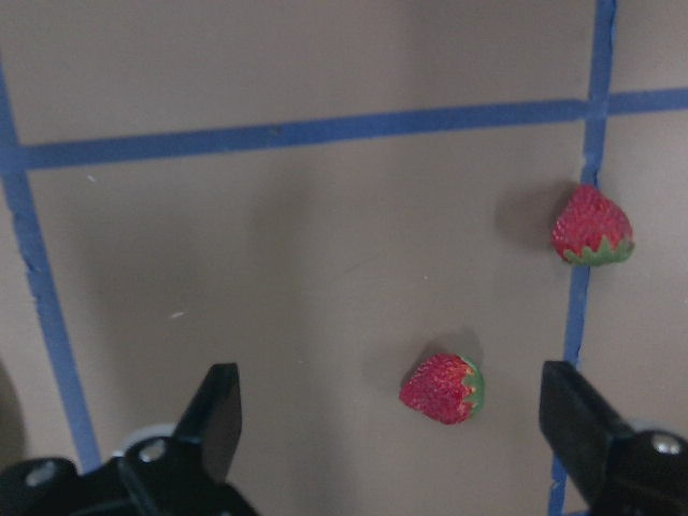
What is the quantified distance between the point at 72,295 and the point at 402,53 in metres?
0.165

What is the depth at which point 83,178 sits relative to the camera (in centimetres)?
19.3

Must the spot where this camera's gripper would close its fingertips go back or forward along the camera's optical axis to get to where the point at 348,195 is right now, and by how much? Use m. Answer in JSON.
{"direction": "forward", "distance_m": 0.052}

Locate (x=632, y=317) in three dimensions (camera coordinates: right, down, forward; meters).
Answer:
(0.143, 0.031, 0.256)

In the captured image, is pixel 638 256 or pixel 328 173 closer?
pixel 328 173

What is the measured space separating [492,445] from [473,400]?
0.201 feet

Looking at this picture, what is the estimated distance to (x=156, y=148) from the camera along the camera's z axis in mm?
193

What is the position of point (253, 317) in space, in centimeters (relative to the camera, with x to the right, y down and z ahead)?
(-4.4, 2.7, 22.2)

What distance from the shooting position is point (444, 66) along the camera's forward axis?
201mm

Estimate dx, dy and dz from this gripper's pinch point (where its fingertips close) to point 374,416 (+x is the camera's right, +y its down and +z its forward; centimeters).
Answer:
(0.0, 4.1, 9.0)

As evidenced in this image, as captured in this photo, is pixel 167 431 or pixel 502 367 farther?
pixel 502 367

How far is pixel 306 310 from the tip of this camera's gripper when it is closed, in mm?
74

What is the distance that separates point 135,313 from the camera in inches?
8.38

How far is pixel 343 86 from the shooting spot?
0.197m

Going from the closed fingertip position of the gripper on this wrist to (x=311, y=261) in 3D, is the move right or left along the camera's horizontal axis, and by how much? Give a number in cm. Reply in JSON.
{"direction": "left", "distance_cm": 2.9}

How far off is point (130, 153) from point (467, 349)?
0.173 m

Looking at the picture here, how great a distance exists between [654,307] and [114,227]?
25.8cm

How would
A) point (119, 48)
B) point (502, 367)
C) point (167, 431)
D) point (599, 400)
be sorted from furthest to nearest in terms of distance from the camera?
point (502, 367)
point (167, 431)
point (119, 48)
point (599, 400)

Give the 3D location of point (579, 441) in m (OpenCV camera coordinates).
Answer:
(0.054, 0.044, 0.119)

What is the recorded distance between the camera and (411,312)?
0.767 ft

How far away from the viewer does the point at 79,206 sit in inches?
7.70

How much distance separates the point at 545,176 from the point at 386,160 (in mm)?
73

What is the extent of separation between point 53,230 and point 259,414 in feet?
0.393

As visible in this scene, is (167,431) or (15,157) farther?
(167,431)

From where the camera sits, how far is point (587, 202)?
214 millimetres

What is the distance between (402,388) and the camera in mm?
243

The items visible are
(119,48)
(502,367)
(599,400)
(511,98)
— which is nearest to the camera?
(599,400)
